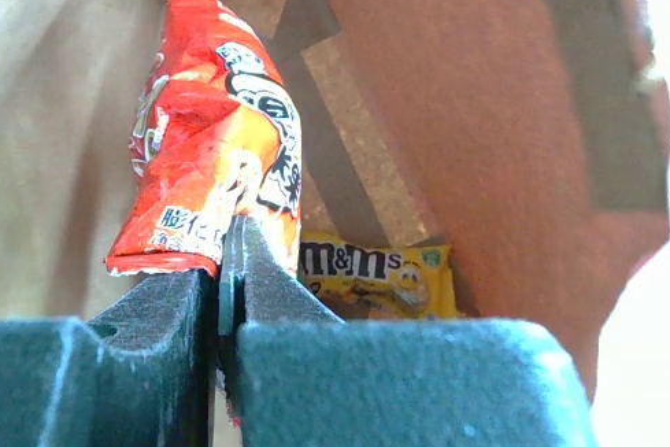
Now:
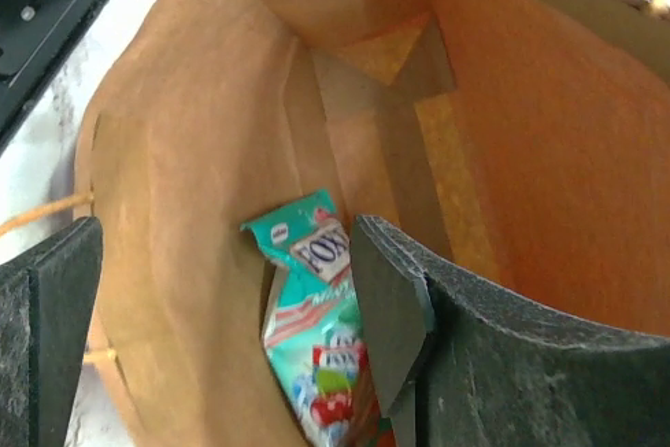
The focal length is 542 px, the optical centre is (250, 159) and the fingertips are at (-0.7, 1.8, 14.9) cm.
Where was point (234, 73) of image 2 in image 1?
[101, 59]
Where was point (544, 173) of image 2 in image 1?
[437, 98]
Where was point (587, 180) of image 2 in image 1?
[478, 92]
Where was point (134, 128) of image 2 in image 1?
out of view
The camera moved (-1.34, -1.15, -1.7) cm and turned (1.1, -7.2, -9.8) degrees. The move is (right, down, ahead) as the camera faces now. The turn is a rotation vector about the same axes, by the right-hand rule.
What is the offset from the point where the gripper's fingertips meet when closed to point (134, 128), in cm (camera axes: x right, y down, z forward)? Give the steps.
Match in image 1: out of view, so can't triangulate
Depth by eye ≈ 27.5 cm
Right of the camera = (x − centre x) × depth / focal length = (134 − 250) × 27.5 / 542 = -5.9 cm
Down from the camera = (y − centre y) × depth / focal length = (128 − 159) × 27.5 / 542 = -1.6 cm
From the fingertips = (right, down, depth) − fingertips = (-5.9, -1.6, 27.5) − (-0.7, 1.8, 14.9) = (-5.2, -3.4, 12.6) cm
Between the fingers? no
